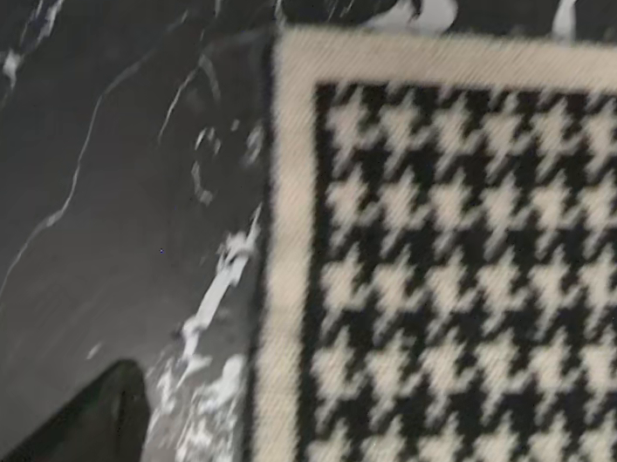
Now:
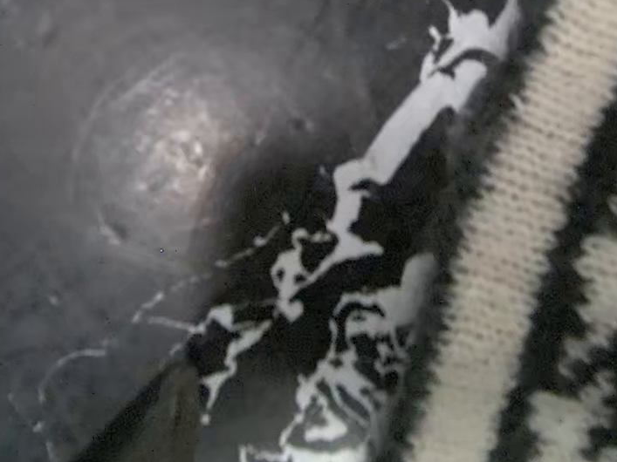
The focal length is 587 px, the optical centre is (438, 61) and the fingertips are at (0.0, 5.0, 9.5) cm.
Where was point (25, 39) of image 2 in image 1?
[31, 296]
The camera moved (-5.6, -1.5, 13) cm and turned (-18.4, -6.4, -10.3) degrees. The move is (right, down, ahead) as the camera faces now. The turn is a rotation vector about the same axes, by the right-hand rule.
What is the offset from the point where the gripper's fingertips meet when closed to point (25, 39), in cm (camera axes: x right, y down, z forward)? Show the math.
Match in image 1: (31, 296)
Lens distortion: small
Without the rotation = (31, 296) rotated by (18.4, 6.4, 10.3) degrees = (124, 28)
Parallax in x = 124 - 25 = 99 px
Pixels from centre = 124 - 438 = -314 px
Depth = (focal length × move right - pixels from centre × move ahead) / parallax = (587 × (-5.6) - (-314) × 13) / 99 = (-3287.2 - (-4082)) / 99 = 794.8 / 99 = 8.0 cm
Right of the camera = (x - centre x) × depth / focal length = (25 - 438) × 8.0 / 587 = -5.6 cm
Down from the camera = (y - centre y) × depth / focal length = (39 - 61) × 8.0 / 587 = -0.3 cm
From the fingertips = (right, down, depth) - fingertips = (-5.6, -0.3, 8.0) - (0.0, 5.0, 9.5) = (-5.6, -5.3, -1.5) cm
Would the fingertips close on that exact spot? no
